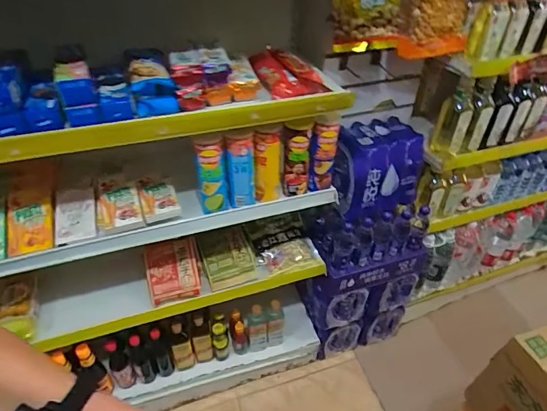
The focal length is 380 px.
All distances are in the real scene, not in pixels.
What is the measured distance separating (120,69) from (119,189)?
285mm

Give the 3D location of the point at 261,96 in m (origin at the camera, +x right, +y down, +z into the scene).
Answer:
(-0.026, -0.232, 0.825)

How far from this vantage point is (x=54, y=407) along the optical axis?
0.344 metres

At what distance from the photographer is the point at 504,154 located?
1242 millimetres

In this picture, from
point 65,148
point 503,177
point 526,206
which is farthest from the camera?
point 526,206

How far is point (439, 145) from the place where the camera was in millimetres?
1195

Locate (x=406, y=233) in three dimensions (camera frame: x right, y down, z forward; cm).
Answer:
(42.5, 8.9, 122.3)

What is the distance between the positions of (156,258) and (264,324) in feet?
1.477

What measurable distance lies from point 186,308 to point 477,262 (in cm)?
122.5

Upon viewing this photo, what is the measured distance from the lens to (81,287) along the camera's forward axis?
1.095 m

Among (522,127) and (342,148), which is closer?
(342,148)

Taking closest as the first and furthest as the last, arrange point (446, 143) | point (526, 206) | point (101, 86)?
point (101, 86), point (446, 143), point (526, 206)

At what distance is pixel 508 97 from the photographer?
1136mm

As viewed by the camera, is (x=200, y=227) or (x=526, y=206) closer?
(x=200, y=227)

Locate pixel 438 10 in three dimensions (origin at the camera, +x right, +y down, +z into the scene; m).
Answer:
(0.387, -0.457, 0.903)

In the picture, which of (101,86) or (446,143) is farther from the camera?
(446,143)

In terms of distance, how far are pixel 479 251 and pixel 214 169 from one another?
4.059 ft

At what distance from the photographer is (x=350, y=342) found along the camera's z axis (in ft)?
4.984

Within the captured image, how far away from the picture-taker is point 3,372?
35.3cm

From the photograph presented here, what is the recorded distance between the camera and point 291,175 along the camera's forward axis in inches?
37.55

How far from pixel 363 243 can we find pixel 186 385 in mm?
794

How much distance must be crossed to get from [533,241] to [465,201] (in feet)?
2.056

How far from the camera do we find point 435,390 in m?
1.443
